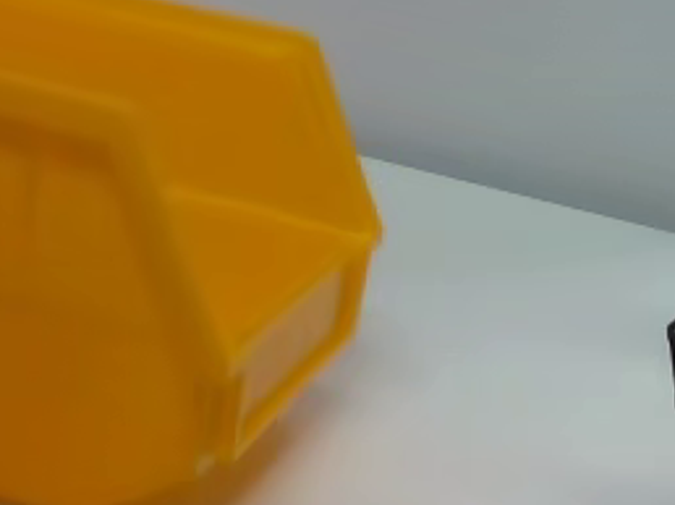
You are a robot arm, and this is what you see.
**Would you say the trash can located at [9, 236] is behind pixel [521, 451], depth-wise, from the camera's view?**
no

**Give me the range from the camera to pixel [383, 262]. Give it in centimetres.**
70.3 cm, roughly.

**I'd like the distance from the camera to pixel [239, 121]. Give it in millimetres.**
It's 531 mm away.

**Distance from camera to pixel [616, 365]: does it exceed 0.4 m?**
yes

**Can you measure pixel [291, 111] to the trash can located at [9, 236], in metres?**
Looks like 0.130 m.

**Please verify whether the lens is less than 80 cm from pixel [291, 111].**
yes

